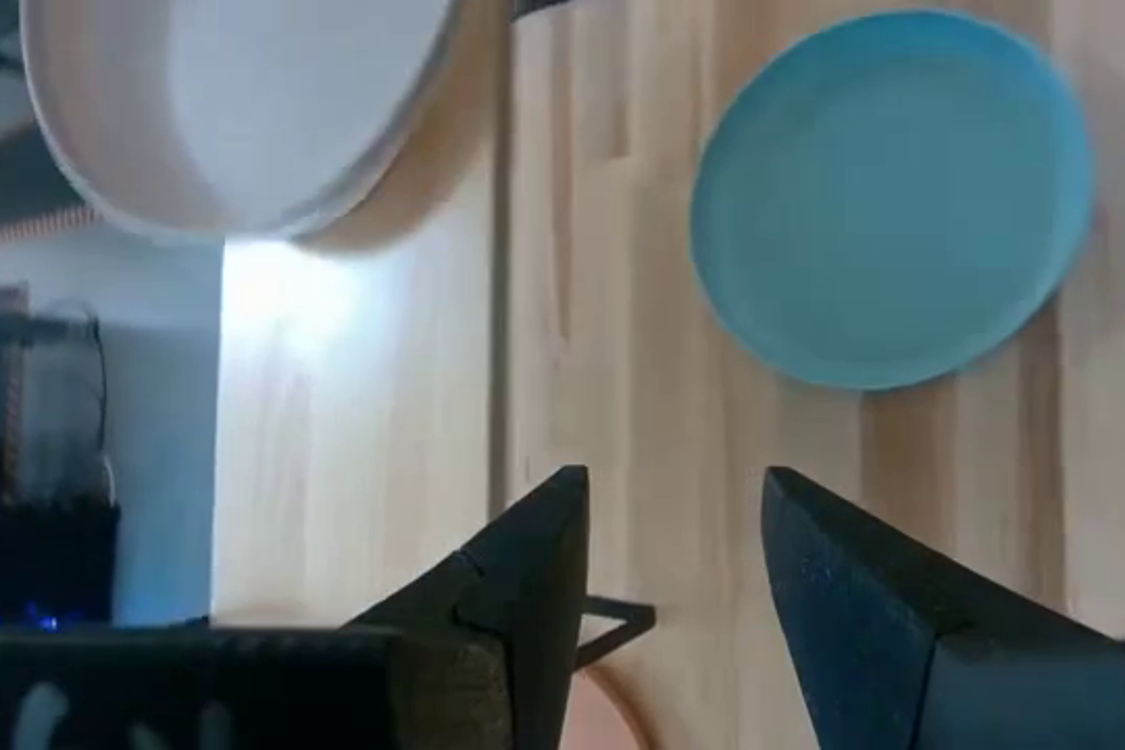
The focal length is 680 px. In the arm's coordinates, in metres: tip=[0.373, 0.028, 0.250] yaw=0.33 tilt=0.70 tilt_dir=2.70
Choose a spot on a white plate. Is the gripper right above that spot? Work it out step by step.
White plate: at (223, 105)
Going straight down, the gripper lands at: (923, 471)
Error right in the picture ~ -0.310 m
Error up in the picture ~ 0.197 m
Picture right, in the arm's axes = (cos(yaw), sin(yaw)) = (cos(0.33), sin(0.33)) = (0.946, 0.324)
Picture up, in the arm's axes = (-sin(yaw), cos(yaw)) = (-0.324, 0.946)
Move = error right * picture right + error up * picture up = -0.310 * (0.946, 0.324) + 0.197 * (-0.324, 0.946) = (-0.357, 0.086) m
New position = tip + move = (0.373, 0.028) + (-0.357, 0.086) = (0.016, 0.114) m
Distance to move = sqrt((-0.357)**2 + 0.086**2) = 0.367 m
Lined up (within 0.02 m)? 0.367 >= 0.02, so no
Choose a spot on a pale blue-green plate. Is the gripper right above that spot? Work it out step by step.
Pale blue-green plate: at (894, 196)
Going straight down, the gripper lands at: (923, 471)
Error right in the picture ~ -0.005 m
Error up in the picture ~ 0.138 m
Picture right, in the arm's axes = (cos(yaw), sin(yaw)) = (cos(0.33), sin(0.33)) = (0.946, 0.324)
Picture up, in the arm's axes = (-sin(yaw), cos(yaw)) = (-0.324, 0.946)
Move = error right * picture right + error up * picture up = -0.005 * (0.946, 0.324) + 0.138 * (-0.324, 0.946) = (-0.049, 0.129) m
New position = tip + move = (0.373, 0.028) + (-0.049, 0.129) = (0.324, 0.157) m
Distance to move = sqrt((-0.049)**2 + 0.129**2) = 0.138 m
Lined up (within 0.02 m)? 0.138 >= 0.02, so no
